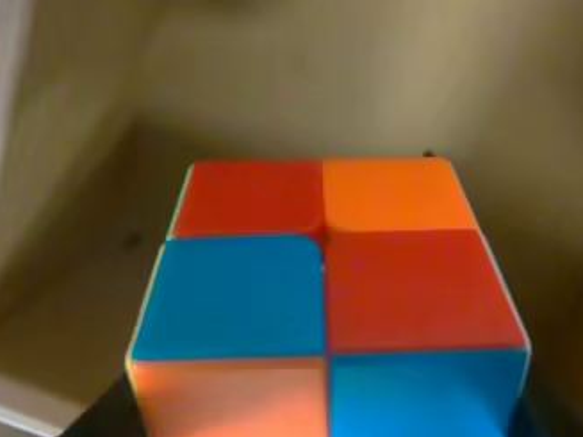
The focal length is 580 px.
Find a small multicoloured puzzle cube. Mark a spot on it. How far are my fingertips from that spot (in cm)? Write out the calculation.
Where the fingertips would meet: at (302, 387), depth ≈ 9.5 cm
Small multicoloured puzzle cube: at (330, 355), depth ≈ 7.0 cm
Ahead = object depth - fingertip depth = 7.0 - 9.5 = -2.5 cm
Right of the fingertips ≈ 0.3 cm
Down from the fingertips ≈ -1.3 cm
Total distance = √(ahead² + right² + down²) = √((-2.5)² + 0.3² + (-1.3)²) = 2.8 cm
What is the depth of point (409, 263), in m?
0.082
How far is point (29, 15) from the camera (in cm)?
12.6
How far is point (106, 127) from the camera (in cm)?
20.0
